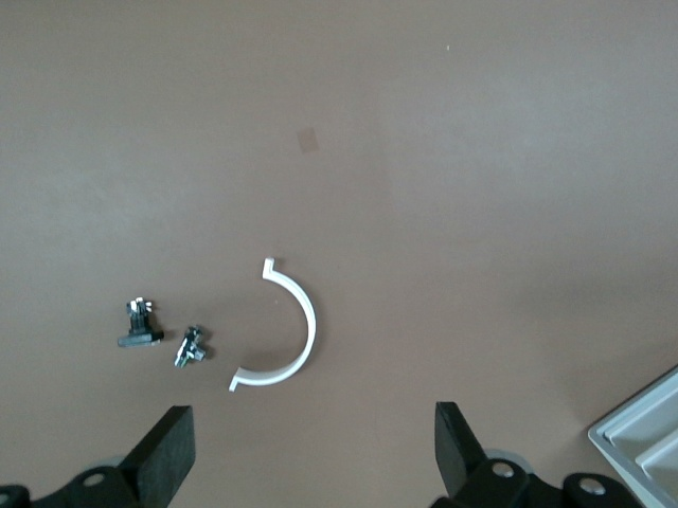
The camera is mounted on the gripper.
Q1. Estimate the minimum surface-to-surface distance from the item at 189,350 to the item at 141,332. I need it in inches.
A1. 1.1

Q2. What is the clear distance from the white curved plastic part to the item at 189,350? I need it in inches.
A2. 1.9

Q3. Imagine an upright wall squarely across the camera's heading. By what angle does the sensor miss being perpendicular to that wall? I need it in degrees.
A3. 7

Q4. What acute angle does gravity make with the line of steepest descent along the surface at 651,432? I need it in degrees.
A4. 58

